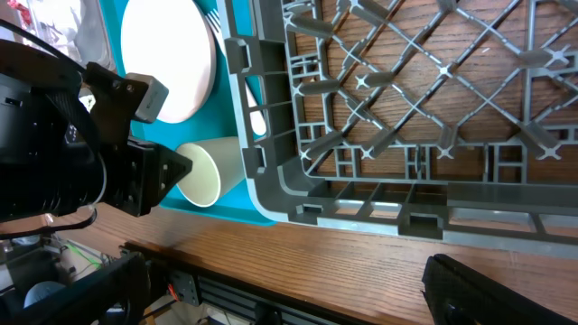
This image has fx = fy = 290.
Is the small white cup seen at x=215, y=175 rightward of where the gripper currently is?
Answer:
No.
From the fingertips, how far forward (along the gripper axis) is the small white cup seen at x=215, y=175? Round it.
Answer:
0.21 metres forward.
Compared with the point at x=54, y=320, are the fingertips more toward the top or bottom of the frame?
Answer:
Top.
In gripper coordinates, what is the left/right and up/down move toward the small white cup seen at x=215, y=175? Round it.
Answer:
0.08 metres left / 0.08 metres down.
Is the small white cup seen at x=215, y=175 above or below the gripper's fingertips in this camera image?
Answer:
Above.
